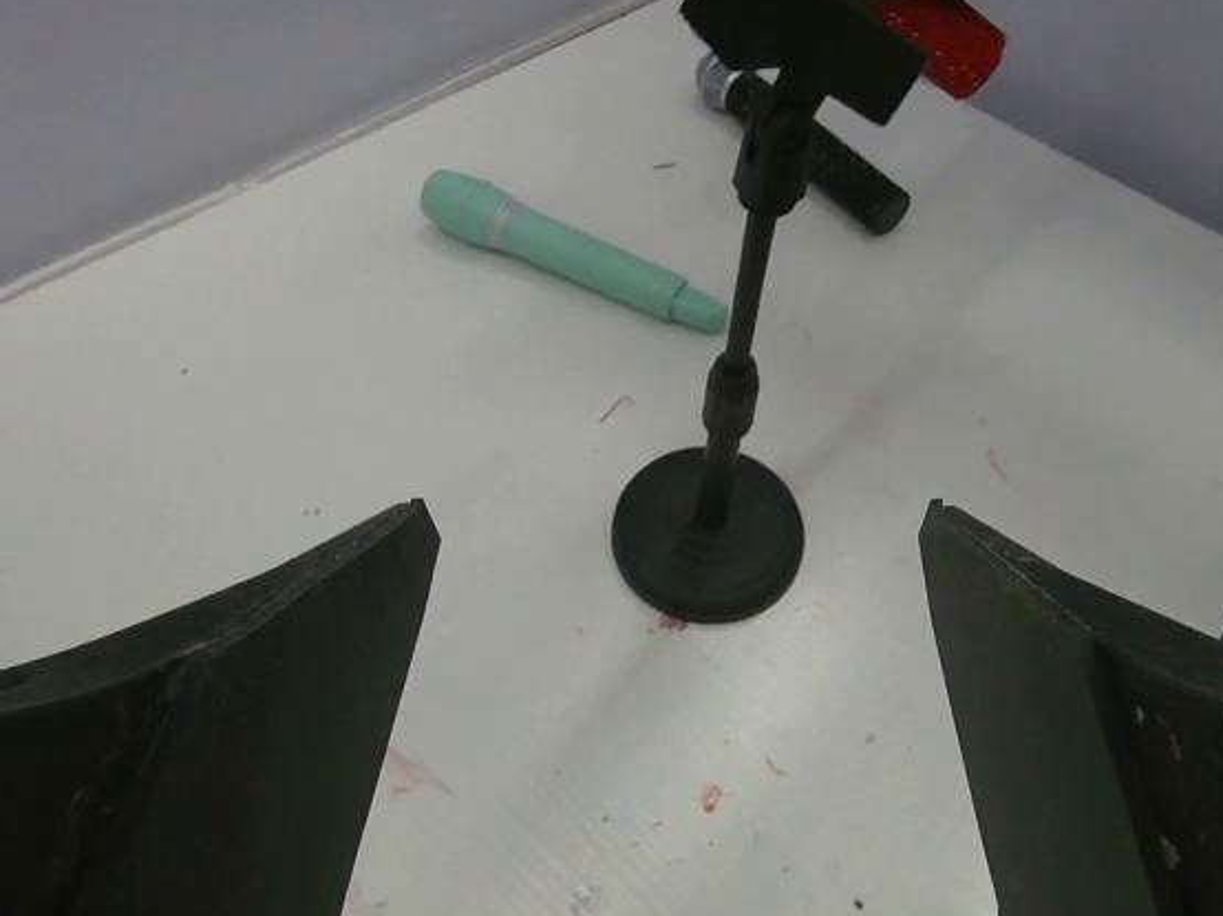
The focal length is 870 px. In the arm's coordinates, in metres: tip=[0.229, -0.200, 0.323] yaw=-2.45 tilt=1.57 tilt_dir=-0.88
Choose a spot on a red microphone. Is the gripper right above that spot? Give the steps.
Red microphone: pixel (963, 45)
Going straight down, the gripper lands at: (648, 903)
Error right in the picture ≈ 0.140 m
Error up in the picture ≈ 0.344 m
Picture right, in the arm's axes = (cos(yaw), sin(yaw)) = (cos(-2.45), sin(-2.45)) = (-0.770, -0.638)
Picture up, in the arm's axes = (-sin(yaw), cos(yaw)) = (0.638, -0.770)
Move = error right × picture right + error up × picture up = 0.140 × (-0.770, -0.638) + 0.344 × (0.638, -0.770) = (0.112, -0.354) m
New position = tip + move = (0.229, -0.200) + (0.112, -0.354) = (0.341, -0.554) m
Distance to move = √(0.112² + (-0.354)²) = 0.371 m
Lined up (within 0.02 m)? 0.371 ≥ 0.02, so no
